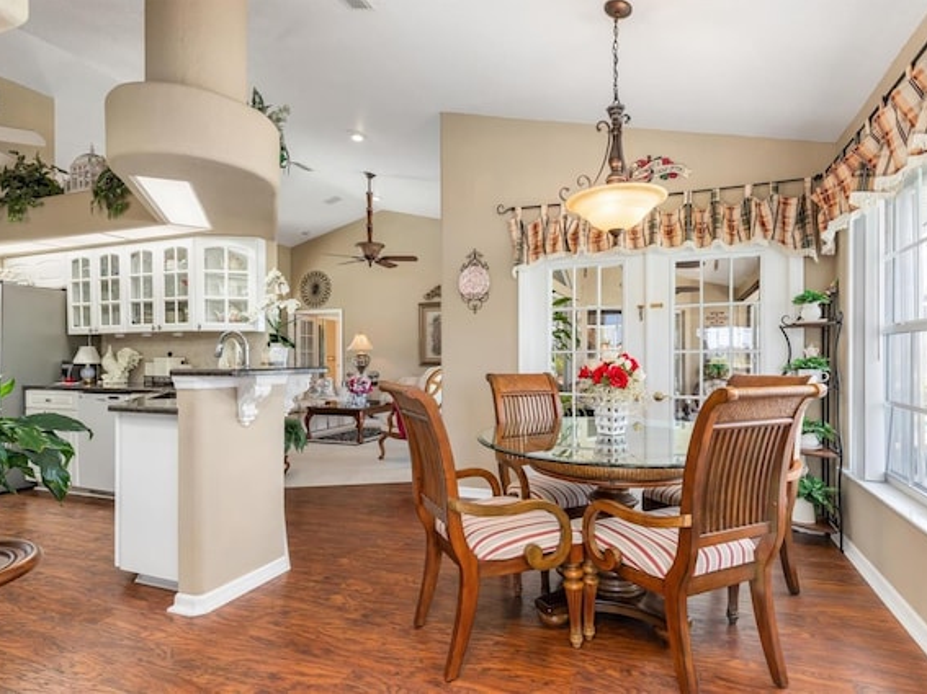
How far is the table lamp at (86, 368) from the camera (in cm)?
505.5
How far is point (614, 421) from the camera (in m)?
2.42
